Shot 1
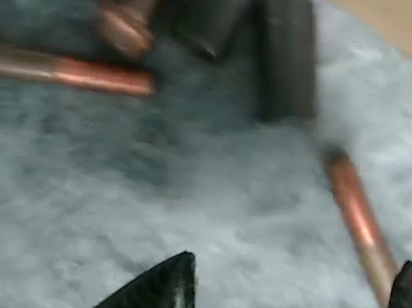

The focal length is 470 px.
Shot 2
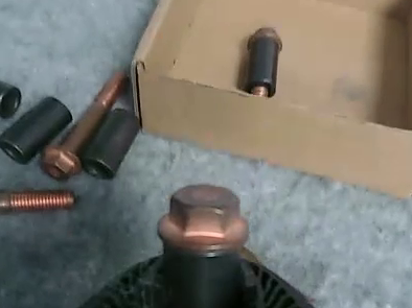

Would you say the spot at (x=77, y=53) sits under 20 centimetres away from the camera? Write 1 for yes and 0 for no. 0
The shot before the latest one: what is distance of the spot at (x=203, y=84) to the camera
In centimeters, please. 14.9 centimetres
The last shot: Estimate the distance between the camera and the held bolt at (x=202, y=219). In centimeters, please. 9.9 centimetres
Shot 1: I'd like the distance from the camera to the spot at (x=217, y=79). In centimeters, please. 15.0 centimetres
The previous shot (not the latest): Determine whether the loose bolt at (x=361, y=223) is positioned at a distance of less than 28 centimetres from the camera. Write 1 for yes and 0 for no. 1
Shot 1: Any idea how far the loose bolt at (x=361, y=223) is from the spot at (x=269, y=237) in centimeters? 2.9 centimetres
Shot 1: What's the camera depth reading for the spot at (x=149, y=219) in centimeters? 15.0 centimetres
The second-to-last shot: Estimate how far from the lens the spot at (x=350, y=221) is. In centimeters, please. 14.8 centimetres
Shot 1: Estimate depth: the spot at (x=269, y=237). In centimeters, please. 15.1 centimetres
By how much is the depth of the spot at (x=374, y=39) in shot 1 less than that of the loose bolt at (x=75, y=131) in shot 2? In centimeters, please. 9.0 centimetres
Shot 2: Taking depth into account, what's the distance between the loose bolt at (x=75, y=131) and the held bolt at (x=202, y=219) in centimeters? 15.9 centimetres
